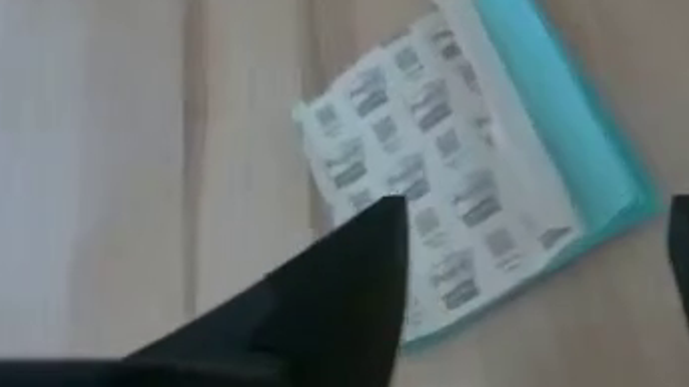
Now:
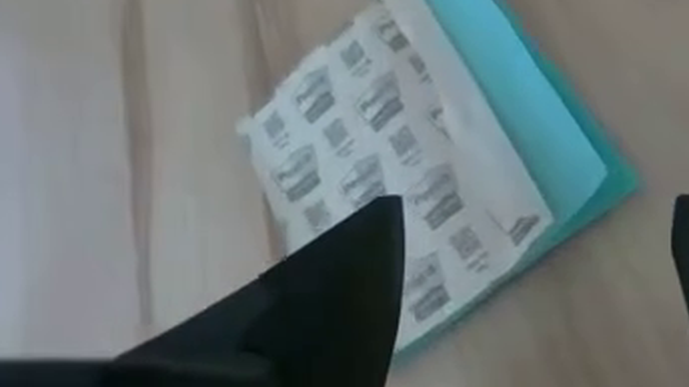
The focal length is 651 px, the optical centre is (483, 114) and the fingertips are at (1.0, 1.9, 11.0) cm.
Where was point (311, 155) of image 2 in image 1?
[359, 147]
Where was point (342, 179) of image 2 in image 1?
[387, 172]
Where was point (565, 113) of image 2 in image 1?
[601, 135]
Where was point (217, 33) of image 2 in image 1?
[277, 22]
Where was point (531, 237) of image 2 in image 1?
[561, 244]
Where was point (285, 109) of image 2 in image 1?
[338, 101]
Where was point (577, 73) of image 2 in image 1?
[615, 97]
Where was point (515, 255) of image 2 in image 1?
[544, 259]
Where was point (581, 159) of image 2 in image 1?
[613, 179]
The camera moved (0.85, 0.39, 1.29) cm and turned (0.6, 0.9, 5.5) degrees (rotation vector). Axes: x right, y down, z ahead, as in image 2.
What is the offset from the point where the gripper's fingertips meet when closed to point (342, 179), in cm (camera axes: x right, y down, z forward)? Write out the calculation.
Same point in image 1: (387, 172)
Lens distortion: small
With the camera's turn undone = (387, 172) rotated by (-0.6, -0.9, -5.5) degrees = (383, 188)
Shift in x = 383 - 342 = 41 px
Pixels from centre = 383 - 483 = -100 px
Depth = (focal length * move right - pixels from centre * move ahead) / shift = (651 * 0.85 - (-100) * 1.29) / 41 = (553.35 - (-129)) / 41 = 682.35 / 41 = 16.6 cm
Right of the camera = (x - centre x) * depth / focal length = (342 - 483) * 16.6 / 651 = -3.6 cm
Down from the camera = (y - centre y) * depth / focal length = (179 - 114) * 16.6 / 651 = 1.7 cm
From the fingertips = (right, down, depth) - fingertips = (-3.6, 1.7, 16.6) - (1.0, 1.9, 11.0) = (-4.6, -0.2, 5.6) cm
Between the fingers? no
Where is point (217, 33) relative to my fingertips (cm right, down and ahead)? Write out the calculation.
Same point in image 1: (277, 22)
Lens distortion: small
With the camera's turn undone = (277, 22) rotated by (-0.6, -0.9, -5.5) degrees = (258, 49)
Shift in x = 258 - 217 = 41 px
Pixels from centre = 258 - 483 = -225 px
Depth = (focal length * move right - pixels from centre * move ahead) / shift = (651 * 0.85 - (-225) * 1.29) / 41 = (553.35 - (-290.25)) / 41 = 843.6 / 41 = 20.6 cm
Right of the camera = (x - centre x) * depth / focal length = (217 - 483) * 20.6 / 651 = -8.4 cm
Down from the camera = (y - centre y) * depth / focal length = (33 - 114) * 20.6 / 651 = -2.6 cm
From the fingertips = (right, down, depth) - fingertips = (-8.4, -2.6, 20.6) - (1.0, 1.9, 11.0) = (-9.4, -4.5, 9.6) cm
Between the fingers? no
